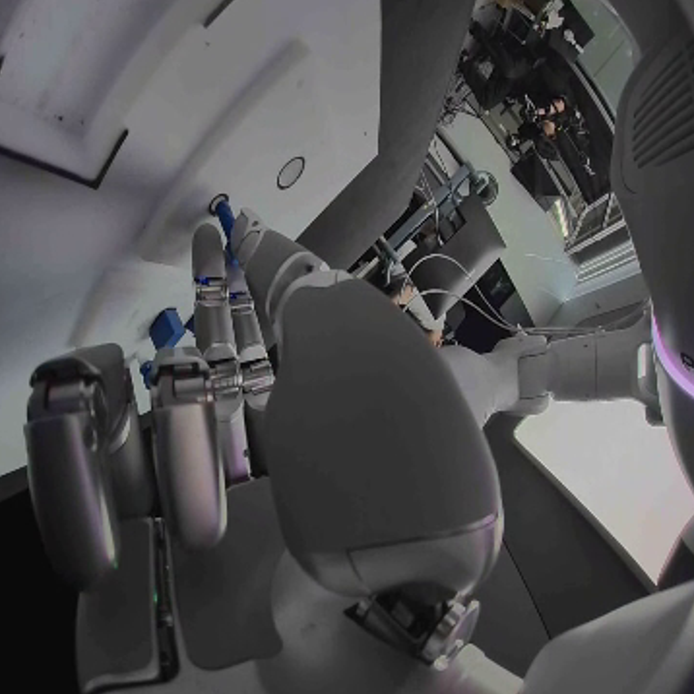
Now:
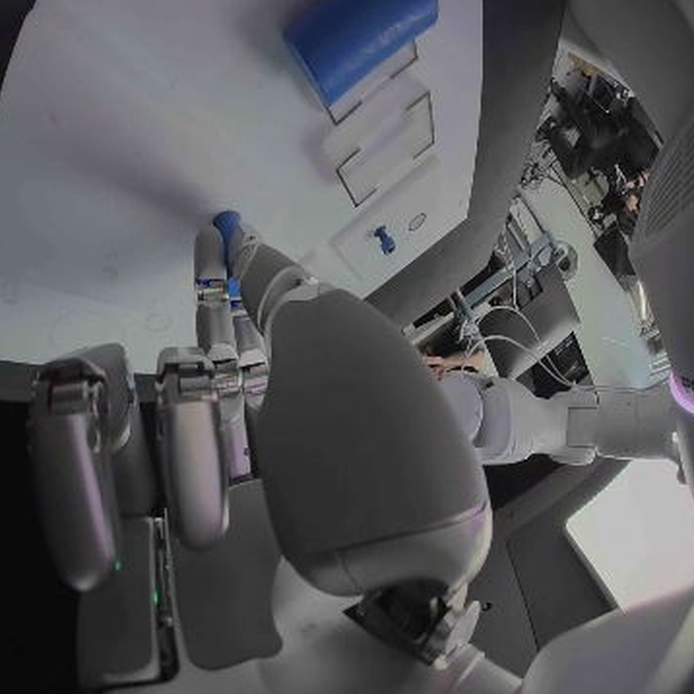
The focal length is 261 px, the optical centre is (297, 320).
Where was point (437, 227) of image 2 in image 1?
[334, 174]
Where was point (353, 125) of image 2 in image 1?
[32, 14]
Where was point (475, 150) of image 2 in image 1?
[382, 43]
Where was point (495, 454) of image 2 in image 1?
hidden
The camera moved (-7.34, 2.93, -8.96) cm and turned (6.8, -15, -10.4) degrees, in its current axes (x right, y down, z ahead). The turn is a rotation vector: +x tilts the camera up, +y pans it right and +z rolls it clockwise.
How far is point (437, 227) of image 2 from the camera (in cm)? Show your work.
In image 1: (334, 174)
Lens distortion: too large to triangulate
Depth by eye ≈ 29.1 cm
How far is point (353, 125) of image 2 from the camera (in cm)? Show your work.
In image 1: (32, 14)
Lens distortion: too large to triangulate
Depth by eye ≈ 13.3 cm
